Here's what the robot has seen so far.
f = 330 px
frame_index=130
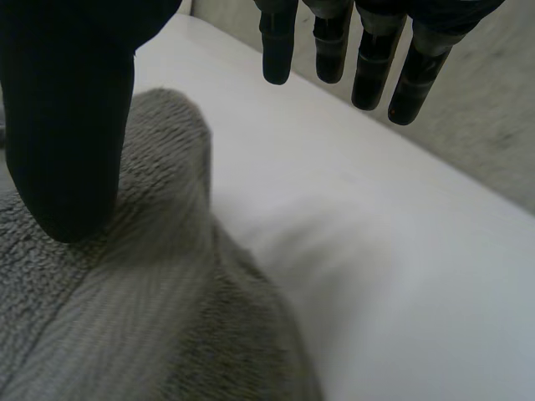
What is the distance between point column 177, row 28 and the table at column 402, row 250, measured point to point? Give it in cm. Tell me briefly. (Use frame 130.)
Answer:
Somewhere around 67.4cm.
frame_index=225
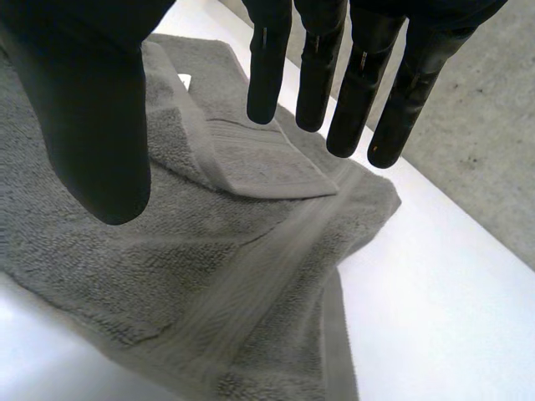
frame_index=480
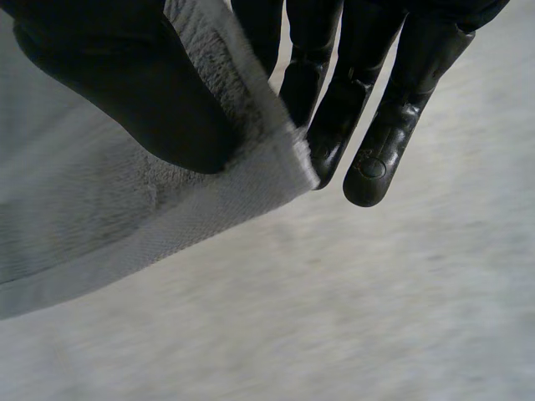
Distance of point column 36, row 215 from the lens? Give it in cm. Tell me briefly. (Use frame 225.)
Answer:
Its depth is about 17.2cm.
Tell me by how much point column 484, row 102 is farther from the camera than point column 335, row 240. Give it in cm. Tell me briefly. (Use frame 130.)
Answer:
My estimate is 18.2cm.
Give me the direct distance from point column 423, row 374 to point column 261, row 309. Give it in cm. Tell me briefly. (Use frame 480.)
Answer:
About 34.8cm.
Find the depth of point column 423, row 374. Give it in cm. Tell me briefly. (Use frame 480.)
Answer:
63.1cm or so.
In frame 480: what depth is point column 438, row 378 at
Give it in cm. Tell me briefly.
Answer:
63.7cm, roughly.
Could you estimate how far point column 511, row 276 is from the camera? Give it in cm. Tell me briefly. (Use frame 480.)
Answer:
70.4cm or so.
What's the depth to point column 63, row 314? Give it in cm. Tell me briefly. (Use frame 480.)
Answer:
51.3cm from the camera.
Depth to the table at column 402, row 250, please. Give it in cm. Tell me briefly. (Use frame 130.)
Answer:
I'd estimate 32.3cm.
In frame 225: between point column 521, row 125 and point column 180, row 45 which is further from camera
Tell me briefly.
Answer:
Point column 521, row 125 is farther.
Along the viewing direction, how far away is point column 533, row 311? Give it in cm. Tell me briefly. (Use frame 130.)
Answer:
Roughly 31.0cm.
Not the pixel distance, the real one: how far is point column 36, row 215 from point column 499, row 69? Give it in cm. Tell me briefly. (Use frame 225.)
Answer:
Estimated: 66.1cm.
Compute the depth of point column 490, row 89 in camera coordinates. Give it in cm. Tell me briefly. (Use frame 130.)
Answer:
Close to 48.0cm.
